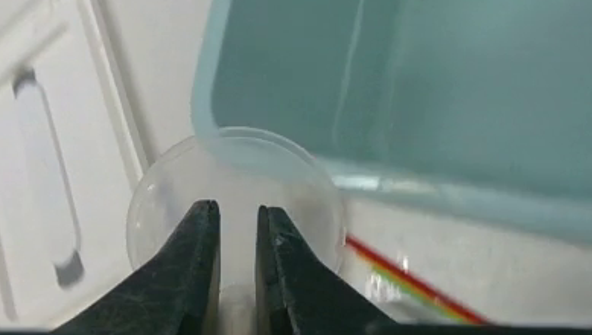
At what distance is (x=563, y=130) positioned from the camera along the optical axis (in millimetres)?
349

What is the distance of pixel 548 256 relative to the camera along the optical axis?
1.131 feet

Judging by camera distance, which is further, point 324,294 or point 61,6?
point 61,6

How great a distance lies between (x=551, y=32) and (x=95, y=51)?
347 millimetres

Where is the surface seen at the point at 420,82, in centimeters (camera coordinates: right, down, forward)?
(7.2, -5.0, 38.9)

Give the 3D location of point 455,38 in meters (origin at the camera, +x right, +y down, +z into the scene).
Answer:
(0.091, -0.074, 0.383)

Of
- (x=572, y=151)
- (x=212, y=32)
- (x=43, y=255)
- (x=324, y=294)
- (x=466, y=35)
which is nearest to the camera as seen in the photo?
(x=324, y=294)

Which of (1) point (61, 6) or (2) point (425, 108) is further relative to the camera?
(1) point (61, 6)

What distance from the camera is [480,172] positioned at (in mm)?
368

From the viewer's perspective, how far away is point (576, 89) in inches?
13.67

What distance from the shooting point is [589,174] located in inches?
13.38

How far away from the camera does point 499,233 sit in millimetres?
358

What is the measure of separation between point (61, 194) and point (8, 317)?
4.50 inches

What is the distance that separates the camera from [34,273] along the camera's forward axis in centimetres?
53.5

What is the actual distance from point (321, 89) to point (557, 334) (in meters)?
0.307

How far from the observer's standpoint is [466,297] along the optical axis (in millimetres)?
362

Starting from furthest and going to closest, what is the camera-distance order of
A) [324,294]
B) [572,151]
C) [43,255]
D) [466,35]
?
[43,255] → [466,35] → [572,151] → [324,294]

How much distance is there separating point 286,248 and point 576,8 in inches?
11.76

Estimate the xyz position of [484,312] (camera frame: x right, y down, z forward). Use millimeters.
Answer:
(98, 76, 357)

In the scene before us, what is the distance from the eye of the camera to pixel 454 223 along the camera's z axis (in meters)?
0.371

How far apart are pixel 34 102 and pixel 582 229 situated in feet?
1.458

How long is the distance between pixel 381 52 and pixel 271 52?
0.335 feet

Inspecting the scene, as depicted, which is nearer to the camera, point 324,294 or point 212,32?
point 324,294
